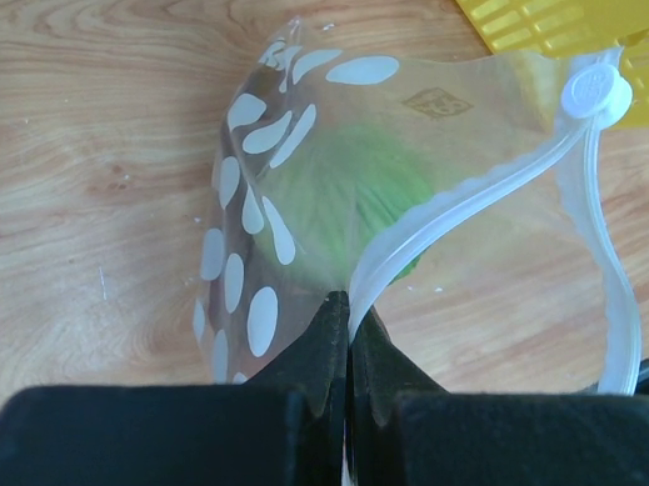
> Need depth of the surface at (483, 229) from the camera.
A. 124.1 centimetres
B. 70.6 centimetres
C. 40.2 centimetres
C
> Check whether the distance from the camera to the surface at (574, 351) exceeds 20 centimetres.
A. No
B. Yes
B
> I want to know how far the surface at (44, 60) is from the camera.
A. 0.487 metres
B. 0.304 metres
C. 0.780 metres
B
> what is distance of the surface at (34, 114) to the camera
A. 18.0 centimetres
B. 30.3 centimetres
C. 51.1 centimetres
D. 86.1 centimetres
B
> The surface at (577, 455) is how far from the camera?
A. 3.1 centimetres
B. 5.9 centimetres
A
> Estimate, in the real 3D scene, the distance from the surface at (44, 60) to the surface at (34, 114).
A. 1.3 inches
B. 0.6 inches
A
